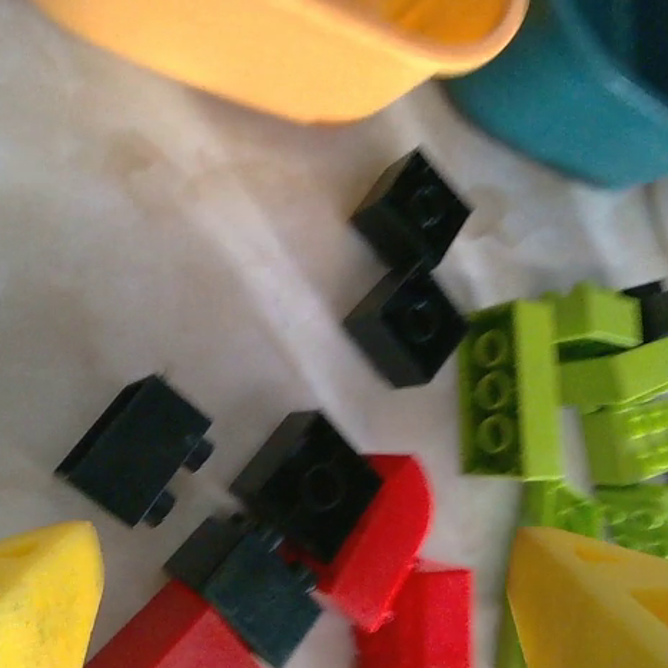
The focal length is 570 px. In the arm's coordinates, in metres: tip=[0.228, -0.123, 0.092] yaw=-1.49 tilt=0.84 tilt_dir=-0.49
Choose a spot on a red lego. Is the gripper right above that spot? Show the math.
Red lego: at (175, 644)
Going straight down, the gripper lands at: (161, 518)
Offset right in the picture ≈ -0.005 m (measured in the arm's xy plane; from this camera angle, the point appears right of the landing spot)
Offset up in the picture ≈ -0.026 m
Picture right, in the arm's axes = (cos(yaw), sin(yaw)) = (cos(-1.49), sin(-1.49)) = (0.081, -0.997)
Picture up, in the arm's axes = (-sin(yaw), cos(yaw)) = (0.997, 0.081)
Move = offset right × picture right + offset up × picture up = -0.005 × (0.081, -0.997) + (-0.026) × (0.997, 0.081) = (-0.026, 0.003) m
New position = tip + move = (0.228, -0.123) + (-0.026, 0.003) = (0.202, -0.120) m
Length of the move = √((-0.026)² + 0.003²) = 0.026 m
Lined up (within 0.02 m)? 0.026 ≥ 0.02, so no
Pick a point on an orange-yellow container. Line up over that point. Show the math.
Orange-yellow container: at (305, 60)
Going straight down, the gripper lands at: (161, 518)
Offset right in the picture ≈ 0.017 m
Offset up in the picture ≈ 0.124 m
Picture right, in the arm's axes = (cos(yaw), sin(yaw)) = (cos(-1.49), sin(-1.49)) = (0.081, -0.997)
Picture up, in the arm's axes = (-sin(yaw), cos(yaw)) = (0.997, 0.081)
Move = offset right × picture right + offset up × picture up = 0.017 × (0.081, -0.997) + 0.124 × (0.997, 0.081) = (0.125, -0.007) m
New position = tip + move = (0.228, -0.123) + (0.125, -0.007) = (0.353, -0.130) m
Length of the move = √(0.125² + (-0.007)²) = 0.125 m
Lined up before the move (within 0.02 m)? 0.125 ≥ 0.02, so no
